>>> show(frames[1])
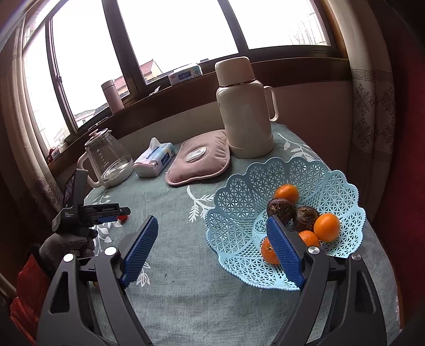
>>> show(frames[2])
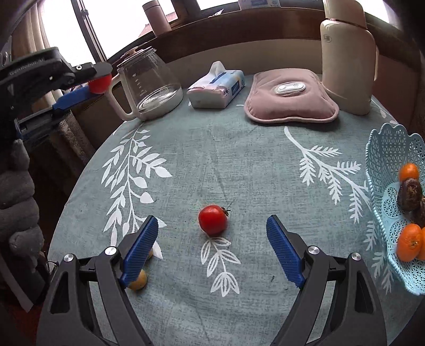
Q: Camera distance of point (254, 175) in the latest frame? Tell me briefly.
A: Roughly 19.8 centimetres.
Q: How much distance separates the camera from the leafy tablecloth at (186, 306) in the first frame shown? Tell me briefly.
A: 16.4 centimetres from the camera.
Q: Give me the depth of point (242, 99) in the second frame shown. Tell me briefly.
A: The depth is 33.5 centimetres.
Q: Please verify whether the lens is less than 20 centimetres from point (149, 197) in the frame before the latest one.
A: no
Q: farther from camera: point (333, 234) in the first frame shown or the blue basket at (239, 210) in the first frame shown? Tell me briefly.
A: The blue basket at (239, 210) in the first frame shown is the more distant one.
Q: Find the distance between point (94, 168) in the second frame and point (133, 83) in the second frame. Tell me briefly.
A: They're about 24.3 centimetres apart.
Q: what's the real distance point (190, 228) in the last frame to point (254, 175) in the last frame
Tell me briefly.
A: It comes to 9.9 centimetres.
